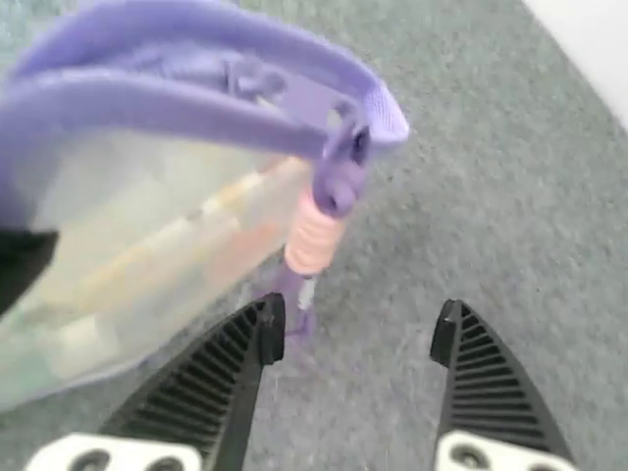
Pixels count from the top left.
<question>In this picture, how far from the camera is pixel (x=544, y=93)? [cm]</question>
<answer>37.4 cm.</answer>
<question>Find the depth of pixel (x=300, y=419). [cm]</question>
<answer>29.5 cm.</answer>
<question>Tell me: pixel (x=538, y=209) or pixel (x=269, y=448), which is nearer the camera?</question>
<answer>Pixel (x=269, y=448).</answer>
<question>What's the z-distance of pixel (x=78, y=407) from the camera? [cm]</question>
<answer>27.6 cm.</answer>
